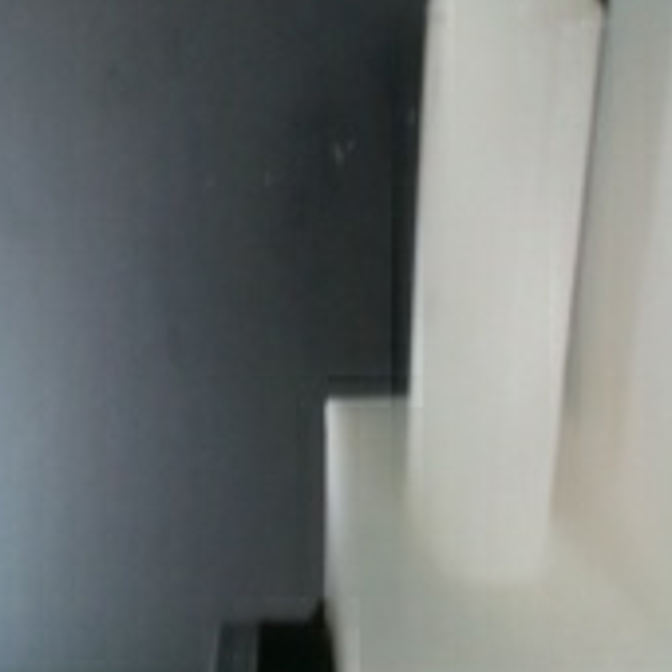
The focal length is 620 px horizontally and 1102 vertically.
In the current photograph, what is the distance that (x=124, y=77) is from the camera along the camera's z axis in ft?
0.416

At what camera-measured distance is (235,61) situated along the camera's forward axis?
0.412 feet

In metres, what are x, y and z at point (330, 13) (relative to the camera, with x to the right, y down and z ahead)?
(-0.001, -0.036, 0.123)

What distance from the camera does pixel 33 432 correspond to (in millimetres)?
147

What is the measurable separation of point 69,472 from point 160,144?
5.3 centimetres

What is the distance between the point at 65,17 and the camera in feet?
0.406

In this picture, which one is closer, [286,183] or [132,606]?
[286,183]

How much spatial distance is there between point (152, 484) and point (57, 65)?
0.190 feet

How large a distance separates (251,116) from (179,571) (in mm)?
68

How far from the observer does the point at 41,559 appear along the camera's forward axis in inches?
6.10

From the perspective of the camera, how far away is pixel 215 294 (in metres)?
0.138

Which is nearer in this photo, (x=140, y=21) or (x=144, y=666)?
(x=140, y=21)

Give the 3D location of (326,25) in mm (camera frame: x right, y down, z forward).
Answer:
(-2, -35, 124)

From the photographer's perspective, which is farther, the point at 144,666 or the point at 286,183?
the point at 144,666

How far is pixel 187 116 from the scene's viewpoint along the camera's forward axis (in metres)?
0.129

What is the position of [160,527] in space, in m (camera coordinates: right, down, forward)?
(-0.043, 0.027, 0.152)

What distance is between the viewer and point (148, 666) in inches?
6.37

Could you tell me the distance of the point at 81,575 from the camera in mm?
156

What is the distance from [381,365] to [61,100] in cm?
7.6

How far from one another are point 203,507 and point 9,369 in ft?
0.160
